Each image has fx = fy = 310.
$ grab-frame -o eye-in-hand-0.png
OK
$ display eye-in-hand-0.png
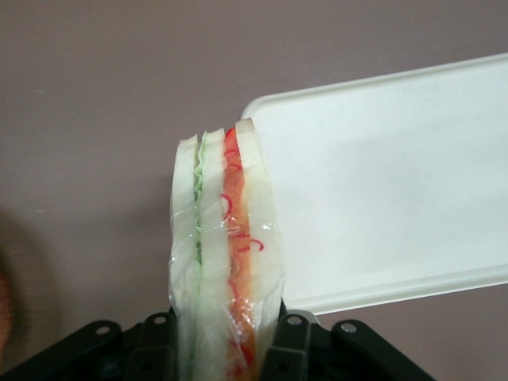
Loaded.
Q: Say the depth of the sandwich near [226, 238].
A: 13.3cm
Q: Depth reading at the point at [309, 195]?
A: 36.1cm
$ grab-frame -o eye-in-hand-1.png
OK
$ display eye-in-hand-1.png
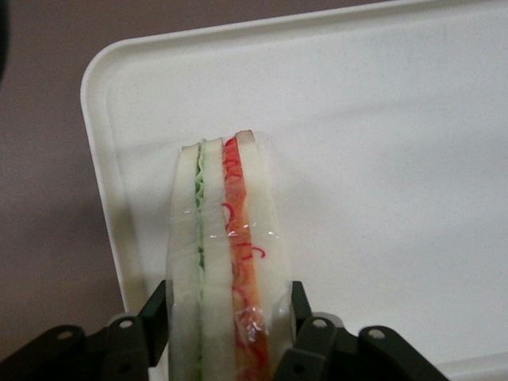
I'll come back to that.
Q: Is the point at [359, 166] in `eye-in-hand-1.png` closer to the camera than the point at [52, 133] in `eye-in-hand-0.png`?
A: Yes
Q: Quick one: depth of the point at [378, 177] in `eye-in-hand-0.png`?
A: 36.0cm
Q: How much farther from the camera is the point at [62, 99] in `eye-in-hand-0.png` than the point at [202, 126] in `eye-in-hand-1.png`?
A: 15.6cm
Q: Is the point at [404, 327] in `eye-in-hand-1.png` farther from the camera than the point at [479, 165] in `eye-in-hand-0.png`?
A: No
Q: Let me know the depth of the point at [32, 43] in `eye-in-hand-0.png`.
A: 34.5cm
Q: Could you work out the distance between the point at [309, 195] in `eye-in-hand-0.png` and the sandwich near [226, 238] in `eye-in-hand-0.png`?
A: 24.1cm
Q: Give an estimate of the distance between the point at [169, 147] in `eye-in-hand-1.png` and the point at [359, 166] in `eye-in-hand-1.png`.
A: 12.5cm
